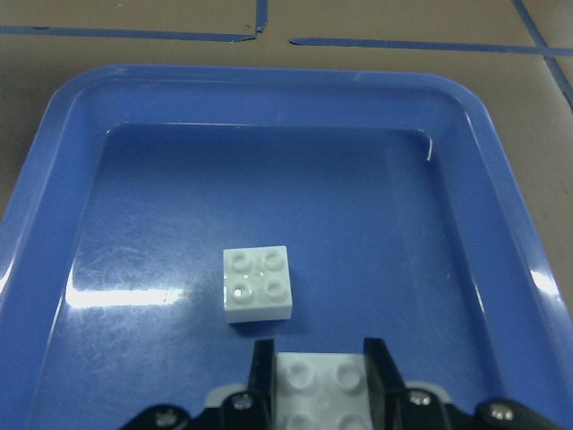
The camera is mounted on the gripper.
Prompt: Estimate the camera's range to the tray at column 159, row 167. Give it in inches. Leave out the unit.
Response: 10.2

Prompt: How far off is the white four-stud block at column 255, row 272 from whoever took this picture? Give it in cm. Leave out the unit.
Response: 20.1

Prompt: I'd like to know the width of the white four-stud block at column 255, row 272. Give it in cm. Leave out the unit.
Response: 3.2

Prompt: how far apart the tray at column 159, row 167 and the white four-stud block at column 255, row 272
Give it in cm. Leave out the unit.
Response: 10.3

